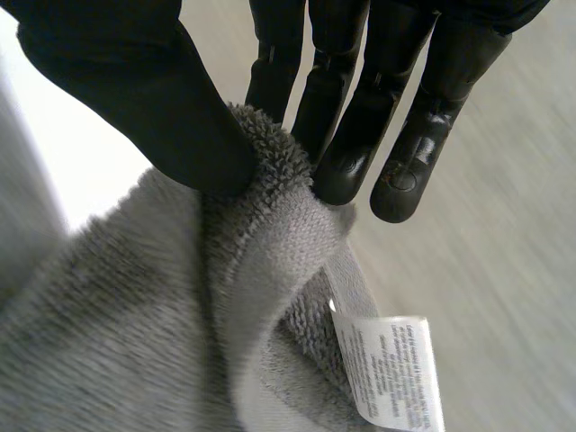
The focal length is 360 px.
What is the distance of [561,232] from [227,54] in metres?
0.68

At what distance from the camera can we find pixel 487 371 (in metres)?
0.55

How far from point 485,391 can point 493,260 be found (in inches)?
8.10

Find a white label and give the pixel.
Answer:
(389, 369)

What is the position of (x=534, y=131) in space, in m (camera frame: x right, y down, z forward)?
(0.392, -0.128, 0.552)

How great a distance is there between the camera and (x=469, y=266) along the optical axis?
570 mm

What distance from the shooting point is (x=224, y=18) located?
73.9 cm

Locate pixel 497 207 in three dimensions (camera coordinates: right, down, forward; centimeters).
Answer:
(33.9, -0.9, 56.3)

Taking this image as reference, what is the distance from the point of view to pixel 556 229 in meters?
0.54

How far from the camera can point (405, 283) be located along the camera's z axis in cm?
59.9

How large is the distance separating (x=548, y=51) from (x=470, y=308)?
423 millimetres

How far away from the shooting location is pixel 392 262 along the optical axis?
1.993ft

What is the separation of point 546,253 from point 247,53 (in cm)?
64.1

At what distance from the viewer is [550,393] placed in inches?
20.75

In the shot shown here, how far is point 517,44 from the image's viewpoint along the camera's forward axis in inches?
22.33
